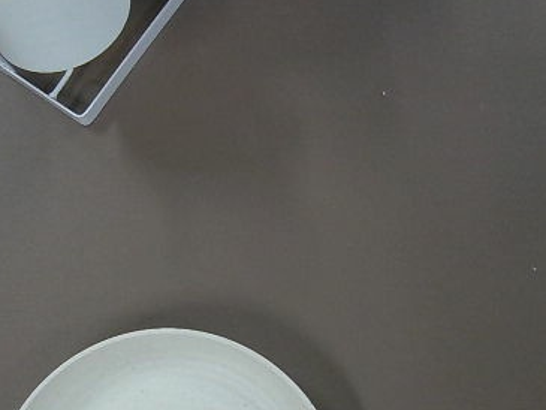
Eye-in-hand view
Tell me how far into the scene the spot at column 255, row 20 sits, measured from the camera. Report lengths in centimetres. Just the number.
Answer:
46.1
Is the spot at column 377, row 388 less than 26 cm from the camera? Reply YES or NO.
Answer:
NO
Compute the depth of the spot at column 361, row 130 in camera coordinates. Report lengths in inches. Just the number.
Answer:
17.3
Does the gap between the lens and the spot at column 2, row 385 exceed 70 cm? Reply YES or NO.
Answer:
NO
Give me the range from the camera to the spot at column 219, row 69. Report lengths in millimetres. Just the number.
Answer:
453
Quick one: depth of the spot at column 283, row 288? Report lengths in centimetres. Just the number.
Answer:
41.7
